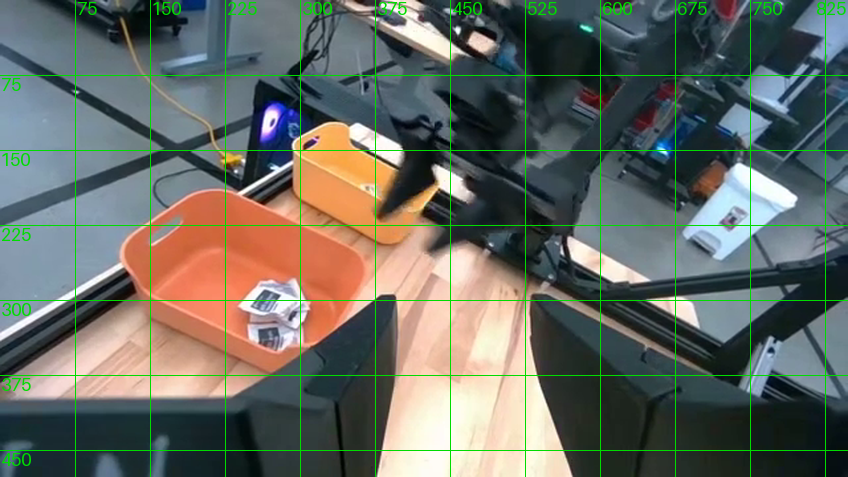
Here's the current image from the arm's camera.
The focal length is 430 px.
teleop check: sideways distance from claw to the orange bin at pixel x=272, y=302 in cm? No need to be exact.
Estimate: 18 cm to the left.

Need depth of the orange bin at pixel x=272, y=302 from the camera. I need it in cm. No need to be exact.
45 cm.

